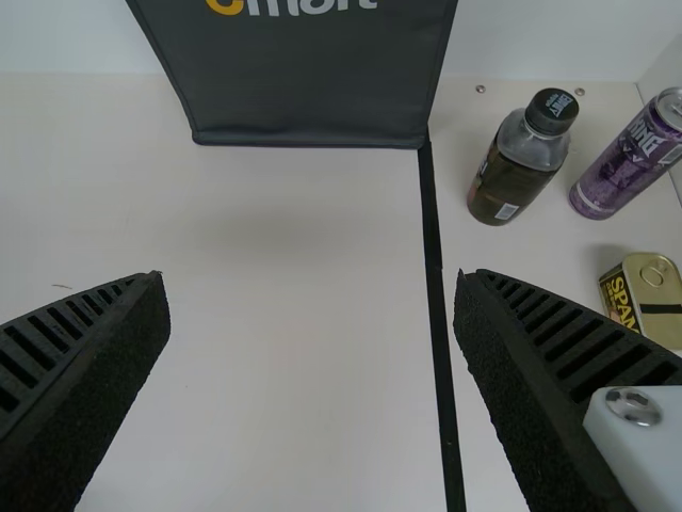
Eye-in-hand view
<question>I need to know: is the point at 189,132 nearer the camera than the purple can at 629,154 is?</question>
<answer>No.</answer>
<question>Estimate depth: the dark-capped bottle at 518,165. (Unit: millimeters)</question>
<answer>395 millimeters.</answer>
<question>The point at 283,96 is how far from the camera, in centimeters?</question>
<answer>47.1 centimeters.</answer>
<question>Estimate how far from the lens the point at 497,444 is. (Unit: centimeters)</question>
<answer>39.8 centimeters.</answer>
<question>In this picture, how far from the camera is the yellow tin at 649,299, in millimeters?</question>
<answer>412 millimeters.</answer>
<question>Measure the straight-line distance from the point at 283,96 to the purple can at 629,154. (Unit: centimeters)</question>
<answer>36.5 centimeters.</answer>
